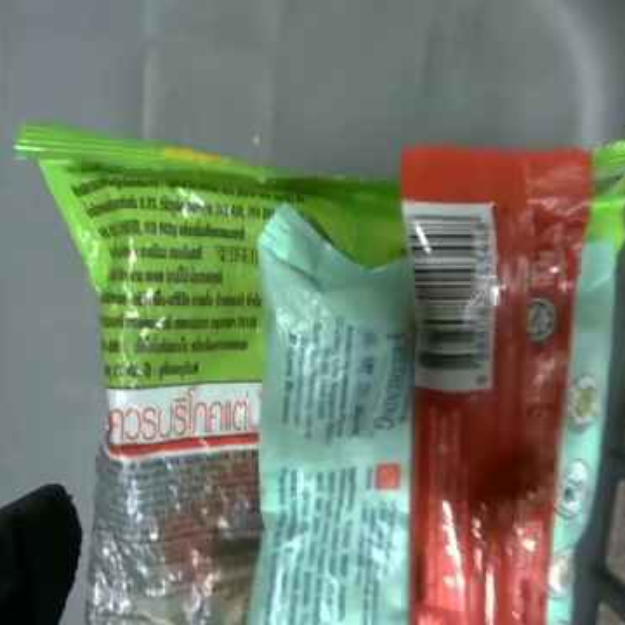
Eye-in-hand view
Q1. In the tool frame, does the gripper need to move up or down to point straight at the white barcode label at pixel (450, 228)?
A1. up

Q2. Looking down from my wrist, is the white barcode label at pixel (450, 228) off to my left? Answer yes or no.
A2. No

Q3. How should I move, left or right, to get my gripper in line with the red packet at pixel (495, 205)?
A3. right

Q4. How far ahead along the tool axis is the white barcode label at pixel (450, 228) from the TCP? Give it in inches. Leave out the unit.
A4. 0.9

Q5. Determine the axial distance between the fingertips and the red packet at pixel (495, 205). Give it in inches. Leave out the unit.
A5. 1.0

